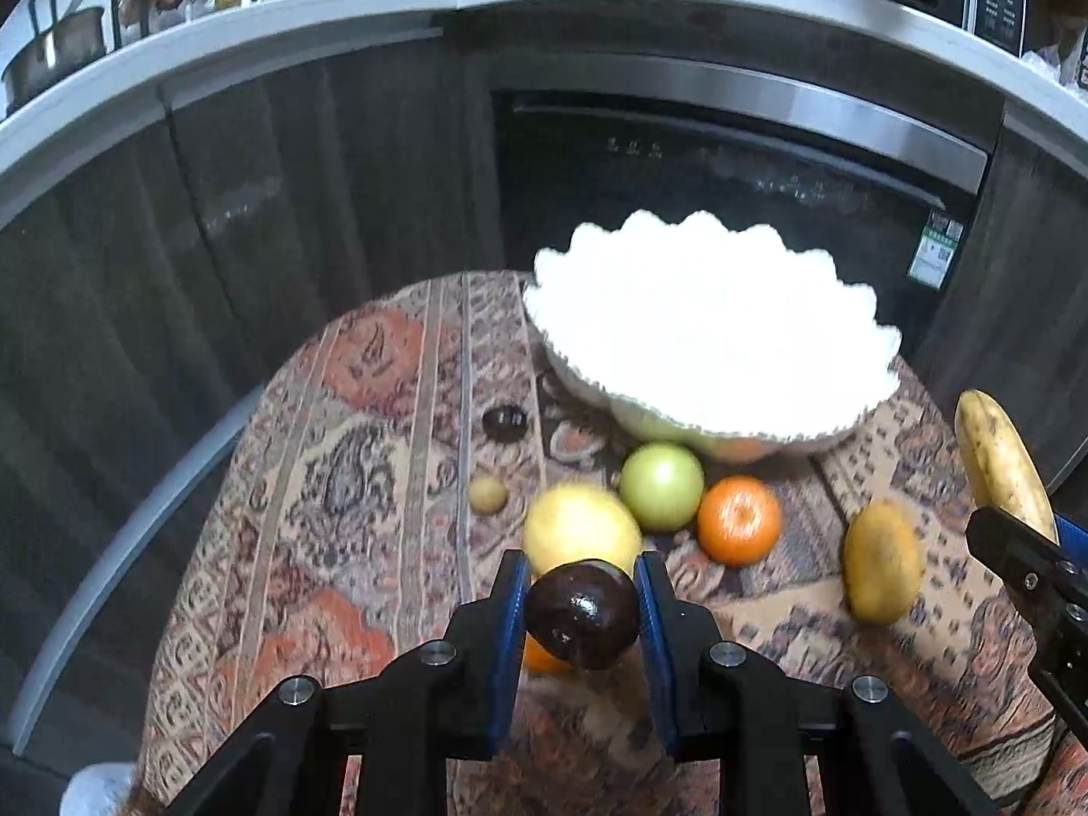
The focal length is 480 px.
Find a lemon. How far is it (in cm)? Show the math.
Position in the image: (580, 530)
Edges: (523, 531), (636, 522)
Size in pixels = sqrt((636 - 523)^2 + (531 - 522)^2) = 113 px
Real size: about 5.6 cm
Distance from the camera = focal length * real size / size in pixels = 480 * 5.6 / 113 = 23.8 cm
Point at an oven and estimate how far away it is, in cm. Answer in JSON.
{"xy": [743, 174], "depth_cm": 44.3}
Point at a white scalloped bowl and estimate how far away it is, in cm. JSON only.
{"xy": [712, 352], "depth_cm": 37.5}
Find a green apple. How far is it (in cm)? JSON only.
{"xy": [661, 484], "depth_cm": 25.3}
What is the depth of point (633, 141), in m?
0.473
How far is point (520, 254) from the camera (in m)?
0.673
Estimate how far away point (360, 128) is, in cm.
40.3
